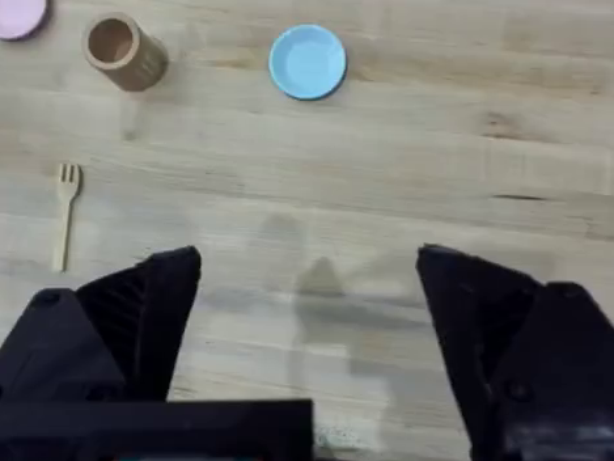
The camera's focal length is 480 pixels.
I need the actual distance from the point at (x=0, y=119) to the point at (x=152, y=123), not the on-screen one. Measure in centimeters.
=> 16.9 centimetres.
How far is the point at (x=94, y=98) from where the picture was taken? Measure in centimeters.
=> 51.2 centimetres.
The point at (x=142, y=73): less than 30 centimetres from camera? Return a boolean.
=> False
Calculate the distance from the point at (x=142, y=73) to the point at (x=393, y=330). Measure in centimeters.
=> 36.0 centimetres.
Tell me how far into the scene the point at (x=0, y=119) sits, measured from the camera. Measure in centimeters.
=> 51.7 centimetres.
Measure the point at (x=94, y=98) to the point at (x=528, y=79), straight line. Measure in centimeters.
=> 45.4 centimetres.
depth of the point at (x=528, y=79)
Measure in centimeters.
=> 48.6 centimetres.
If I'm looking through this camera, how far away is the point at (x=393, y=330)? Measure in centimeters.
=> 47.4 centimetres.
